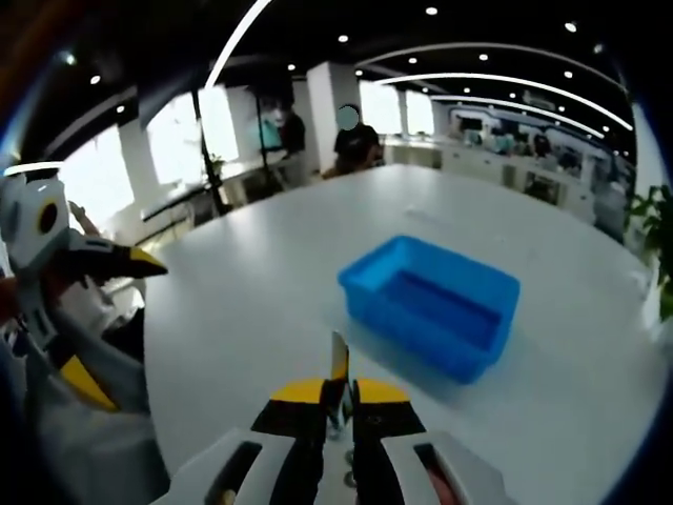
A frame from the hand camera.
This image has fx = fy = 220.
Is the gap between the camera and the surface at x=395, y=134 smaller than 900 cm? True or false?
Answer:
true
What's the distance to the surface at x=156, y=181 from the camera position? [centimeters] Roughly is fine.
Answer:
270 cm
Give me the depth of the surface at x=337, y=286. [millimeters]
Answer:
298 mm
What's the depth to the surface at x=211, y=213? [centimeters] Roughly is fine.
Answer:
194 cm
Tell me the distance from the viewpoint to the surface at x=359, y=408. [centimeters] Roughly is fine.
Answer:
7 cm
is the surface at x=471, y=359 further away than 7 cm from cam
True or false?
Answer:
true
